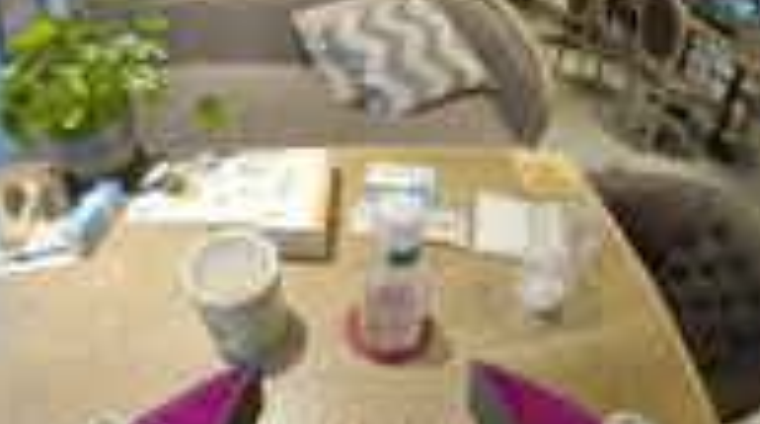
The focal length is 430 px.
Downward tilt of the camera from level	41 degrees
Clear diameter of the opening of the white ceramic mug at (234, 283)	8 centimeters
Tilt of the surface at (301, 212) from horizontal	0 degrees
